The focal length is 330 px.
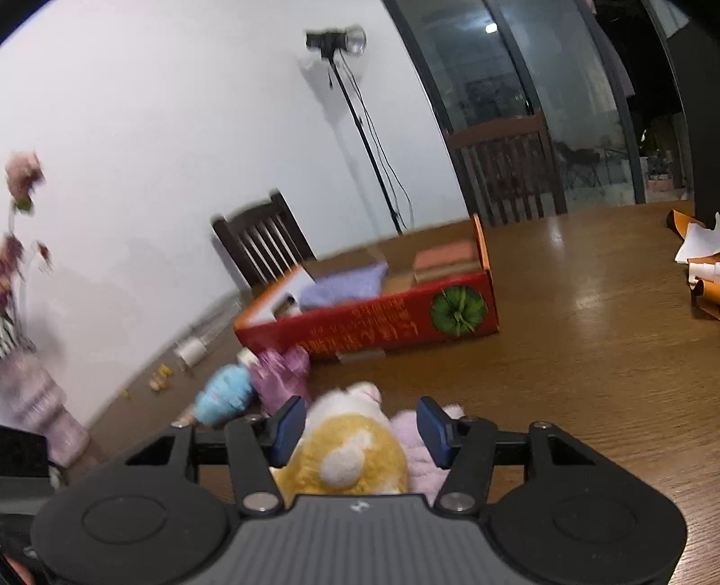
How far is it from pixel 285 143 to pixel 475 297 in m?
1.407

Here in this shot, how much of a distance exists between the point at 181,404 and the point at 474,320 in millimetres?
435

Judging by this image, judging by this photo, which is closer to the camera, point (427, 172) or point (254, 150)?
point (254, 150)

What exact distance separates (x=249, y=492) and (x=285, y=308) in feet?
1.586

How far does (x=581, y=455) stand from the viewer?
0.228ft

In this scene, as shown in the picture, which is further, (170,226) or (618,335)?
(170,226)

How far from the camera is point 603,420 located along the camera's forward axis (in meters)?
0.187

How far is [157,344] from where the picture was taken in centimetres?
75.7

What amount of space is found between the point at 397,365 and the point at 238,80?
4.701ft

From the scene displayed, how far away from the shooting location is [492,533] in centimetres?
4.8

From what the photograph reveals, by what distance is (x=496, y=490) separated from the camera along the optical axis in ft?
0.604

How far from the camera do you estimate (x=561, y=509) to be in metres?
0.049

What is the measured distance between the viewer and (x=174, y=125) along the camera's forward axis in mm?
819

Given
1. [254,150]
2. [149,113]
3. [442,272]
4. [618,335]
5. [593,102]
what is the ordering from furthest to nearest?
[593,102] → [254,150] → [149,113] → [442,272] → [618,335]

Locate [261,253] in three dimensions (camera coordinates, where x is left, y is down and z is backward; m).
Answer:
(0.336, -0.241, -1.074)

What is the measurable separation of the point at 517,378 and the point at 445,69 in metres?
1.983

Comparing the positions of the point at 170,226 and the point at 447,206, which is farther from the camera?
the point at 447,206

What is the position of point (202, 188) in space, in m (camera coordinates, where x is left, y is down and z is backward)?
(0.515, -0.441, -0.930)

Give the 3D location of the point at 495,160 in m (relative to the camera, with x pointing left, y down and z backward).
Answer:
(-0.513, -0.633, -1.105)

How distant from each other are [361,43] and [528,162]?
1054 mm

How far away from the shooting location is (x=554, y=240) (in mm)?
466

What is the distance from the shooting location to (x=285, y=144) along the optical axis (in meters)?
1.351

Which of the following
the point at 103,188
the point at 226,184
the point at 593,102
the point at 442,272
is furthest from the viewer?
the point at 593,102
